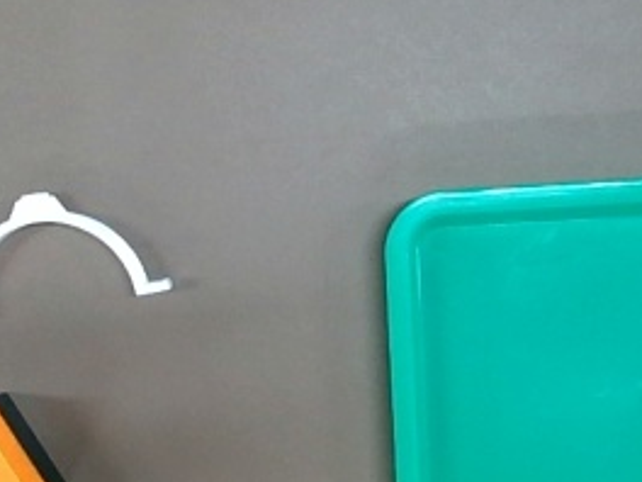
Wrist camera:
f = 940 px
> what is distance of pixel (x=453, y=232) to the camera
roughly 60.3 centimetres
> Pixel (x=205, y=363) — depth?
roughly 60.5 centimetres
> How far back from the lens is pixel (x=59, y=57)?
roughly 58.8 centimetres
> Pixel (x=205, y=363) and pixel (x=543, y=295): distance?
roughly 22.1 centimetres
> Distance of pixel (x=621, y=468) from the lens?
roughly 61.7 centimetres
